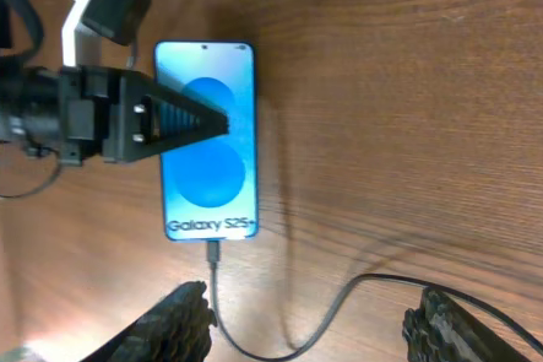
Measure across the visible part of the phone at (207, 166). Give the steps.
Physical size ≈ 15.3 cm
Edge pixels: (204, 42), (209, 238)
Size in the image = √((209 - 204)² + (238 - 42)²) = 196 px
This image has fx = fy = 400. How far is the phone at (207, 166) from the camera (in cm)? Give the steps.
Depth = focal length × physical size / size in the image = 400 × 15.3 / 196 = 31.2 cm
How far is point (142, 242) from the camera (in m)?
0.487
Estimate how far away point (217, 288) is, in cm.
41.2
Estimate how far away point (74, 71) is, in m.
0.248
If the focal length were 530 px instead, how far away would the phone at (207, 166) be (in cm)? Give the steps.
Depth = focal length × physical size / size in the image = 530 × 15.3 / 196 = 41.4 cm
